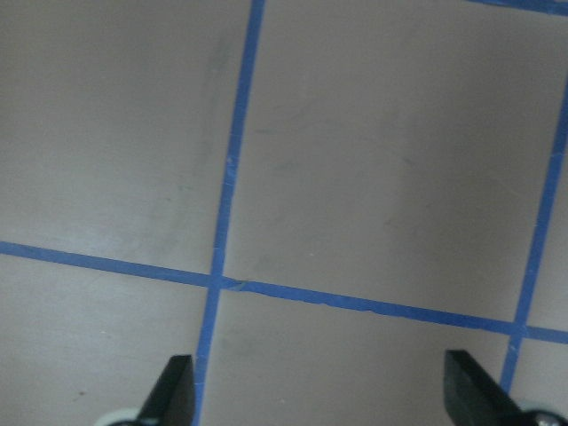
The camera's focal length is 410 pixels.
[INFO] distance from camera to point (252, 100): 309mm
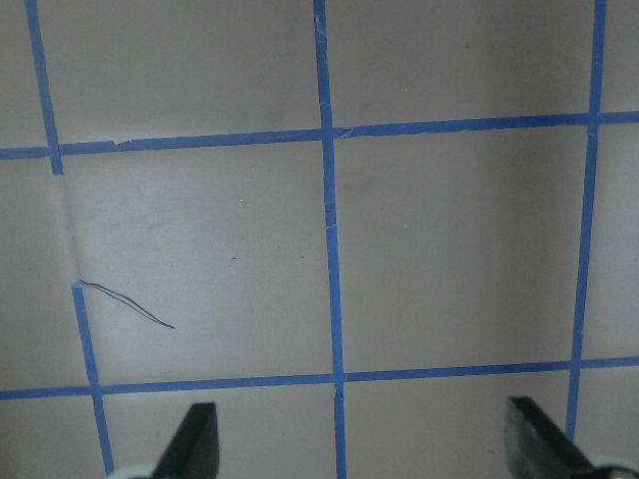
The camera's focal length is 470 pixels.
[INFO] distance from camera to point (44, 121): 420mm
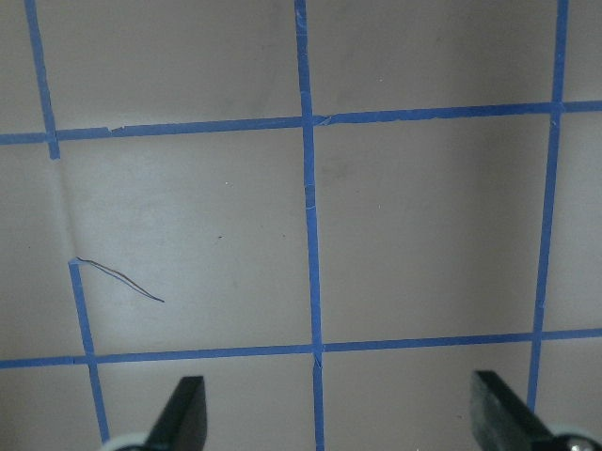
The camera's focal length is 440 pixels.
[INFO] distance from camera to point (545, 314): 467mm
